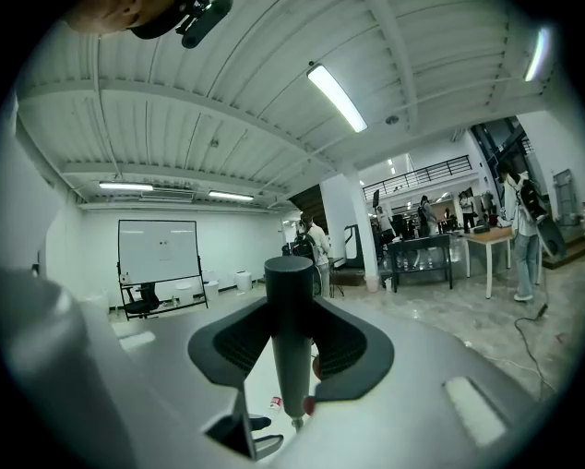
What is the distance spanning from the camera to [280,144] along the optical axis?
221.6 cm

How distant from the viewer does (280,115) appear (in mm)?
1593

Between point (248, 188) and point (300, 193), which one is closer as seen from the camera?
point (248, 188)

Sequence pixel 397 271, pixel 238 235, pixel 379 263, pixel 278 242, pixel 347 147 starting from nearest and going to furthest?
pixel 397 271 → pixel 347 147 → pixel 379 263 → pixel 238 235 → pixel 278 242

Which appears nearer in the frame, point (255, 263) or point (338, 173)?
point (338, 173)

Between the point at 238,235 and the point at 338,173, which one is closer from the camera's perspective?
the point at 338,173

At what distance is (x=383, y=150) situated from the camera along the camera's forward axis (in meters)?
2.233

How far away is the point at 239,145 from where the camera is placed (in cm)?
205.0

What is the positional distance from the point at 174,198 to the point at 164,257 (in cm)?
186.6

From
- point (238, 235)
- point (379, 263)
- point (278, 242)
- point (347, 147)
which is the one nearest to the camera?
point (347, 147)

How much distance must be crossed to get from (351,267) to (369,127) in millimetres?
3044

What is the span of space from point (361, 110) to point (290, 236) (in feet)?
15.633

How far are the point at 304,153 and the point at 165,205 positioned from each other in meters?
3.665

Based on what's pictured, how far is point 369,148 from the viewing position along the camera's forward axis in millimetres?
2386

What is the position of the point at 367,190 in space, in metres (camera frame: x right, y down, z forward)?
(4.190, -2.428, 7.032)

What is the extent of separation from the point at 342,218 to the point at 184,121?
385.4cm

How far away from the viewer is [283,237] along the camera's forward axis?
573.7 cm

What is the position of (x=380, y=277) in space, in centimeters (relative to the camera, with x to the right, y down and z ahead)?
(172.0, 84.8, 241.8)

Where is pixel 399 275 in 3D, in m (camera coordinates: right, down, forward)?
(2.121, 0.825, 2.316)

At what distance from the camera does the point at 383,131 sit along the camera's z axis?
195.3 centimetres

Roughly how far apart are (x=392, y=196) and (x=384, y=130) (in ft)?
18.417

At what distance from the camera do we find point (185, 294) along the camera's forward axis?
2655 mm

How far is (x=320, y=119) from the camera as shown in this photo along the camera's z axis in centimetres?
172.4
